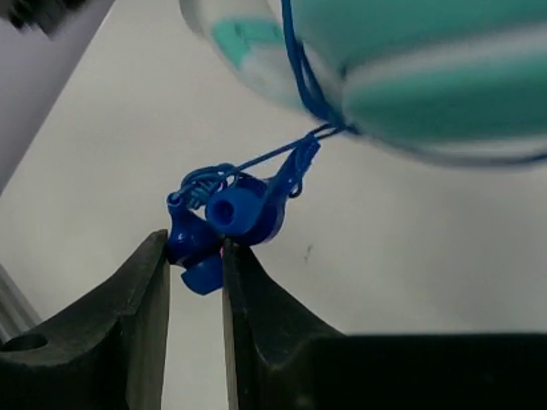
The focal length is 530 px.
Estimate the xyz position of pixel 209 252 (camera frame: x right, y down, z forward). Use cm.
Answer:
(-1.7, 1.2, 13.5)

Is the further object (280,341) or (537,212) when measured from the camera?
(537,212)

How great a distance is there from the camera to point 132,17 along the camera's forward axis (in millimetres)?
597

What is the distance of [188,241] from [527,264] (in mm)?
220

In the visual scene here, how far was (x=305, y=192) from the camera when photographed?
0.380 metres

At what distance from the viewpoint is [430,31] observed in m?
0.108

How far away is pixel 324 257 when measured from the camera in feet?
1.162

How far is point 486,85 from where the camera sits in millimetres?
105

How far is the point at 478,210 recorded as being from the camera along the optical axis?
31.2cm

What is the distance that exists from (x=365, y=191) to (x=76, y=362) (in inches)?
12.15

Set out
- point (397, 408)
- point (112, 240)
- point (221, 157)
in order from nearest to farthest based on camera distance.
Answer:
point (397, 408), point (221, 157), point (112, 240)

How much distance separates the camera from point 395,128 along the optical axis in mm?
122

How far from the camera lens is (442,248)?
316mm

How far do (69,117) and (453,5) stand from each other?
56.8cm

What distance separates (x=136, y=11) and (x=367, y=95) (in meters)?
0.553

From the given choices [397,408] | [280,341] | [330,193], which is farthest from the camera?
[330,193]

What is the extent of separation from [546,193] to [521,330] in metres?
0.074

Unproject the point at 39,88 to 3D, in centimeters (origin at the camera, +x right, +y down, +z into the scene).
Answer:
(-31.6, -15.7, 67.3)

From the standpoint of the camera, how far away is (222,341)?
37.4 centimetres

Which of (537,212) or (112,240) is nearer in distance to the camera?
(537,212)

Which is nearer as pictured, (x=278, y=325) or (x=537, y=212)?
(x=278, y=325)

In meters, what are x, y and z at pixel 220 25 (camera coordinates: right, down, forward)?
(-0.018, -0.060, 0.173)

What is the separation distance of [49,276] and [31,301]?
3.3 cm
